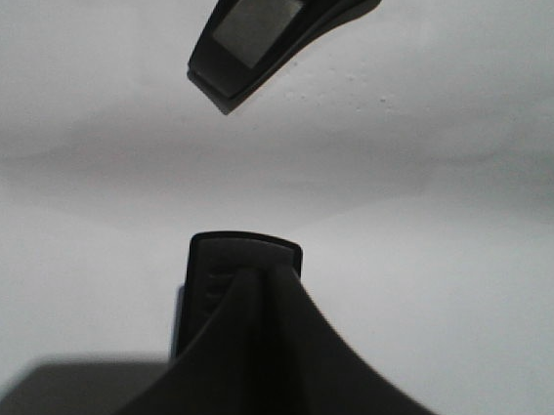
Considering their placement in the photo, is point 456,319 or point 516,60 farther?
point 516,60

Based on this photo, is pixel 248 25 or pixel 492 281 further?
pixel 492 281

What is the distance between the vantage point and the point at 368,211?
0.751ft

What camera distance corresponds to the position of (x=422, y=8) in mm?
273

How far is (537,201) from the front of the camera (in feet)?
0.784

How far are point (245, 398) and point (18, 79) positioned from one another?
0.219 m

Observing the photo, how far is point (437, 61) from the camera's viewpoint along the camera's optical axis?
0.869 ft

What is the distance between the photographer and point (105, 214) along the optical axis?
212mm

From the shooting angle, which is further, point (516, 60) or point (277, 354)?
point (516, 60)

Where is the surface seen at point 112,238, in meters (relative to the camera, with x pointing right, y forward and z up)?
(-0.071, 0.208, -0.014)

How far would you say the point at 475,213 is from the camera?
9.22 inches

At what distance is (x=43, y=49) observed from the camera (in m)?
0.237

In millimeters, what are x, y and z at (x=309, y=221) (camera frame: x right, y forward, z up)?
(15, 224, -6)

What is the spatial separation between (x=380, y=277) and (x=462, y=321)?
0.039 m

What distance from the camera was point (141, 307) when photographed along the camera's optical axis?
201 millimetres

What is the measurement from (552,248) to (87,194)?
21.3cm

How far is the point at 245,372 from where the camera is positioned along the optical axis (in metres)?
0.075

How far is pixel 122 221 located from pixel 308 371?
15.5 cm

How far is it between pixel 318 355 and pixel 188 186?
15.3cm

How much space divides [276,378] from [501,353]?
0.507 ft

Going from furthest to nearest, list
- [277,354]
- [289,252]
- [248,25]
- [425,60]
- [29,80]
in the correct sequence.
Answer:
[425,60] → [29,80] → [248,25] → [289,252] → [277,354]

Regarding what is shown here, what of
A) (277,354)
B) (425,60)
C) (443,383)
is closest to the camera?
(277,354)

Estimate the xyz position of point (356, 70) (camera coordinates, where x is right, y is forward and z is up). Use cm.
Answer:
(4.2, 25.5, 7.3)
